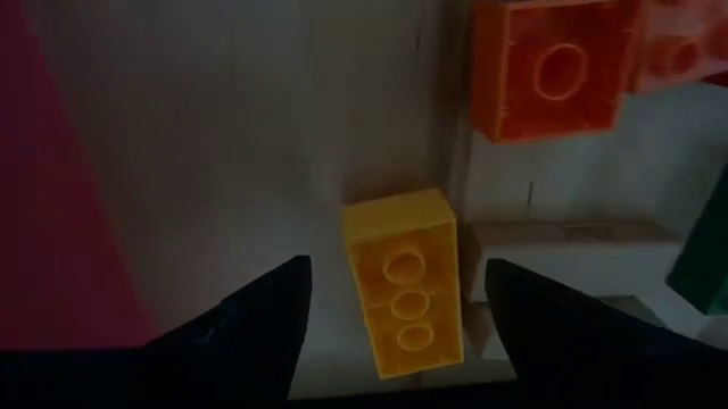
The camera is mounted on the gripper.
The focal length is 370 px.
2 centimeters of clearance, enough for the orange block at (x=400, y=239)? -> No
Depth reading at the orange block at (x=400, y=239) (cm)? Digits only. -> 11.1
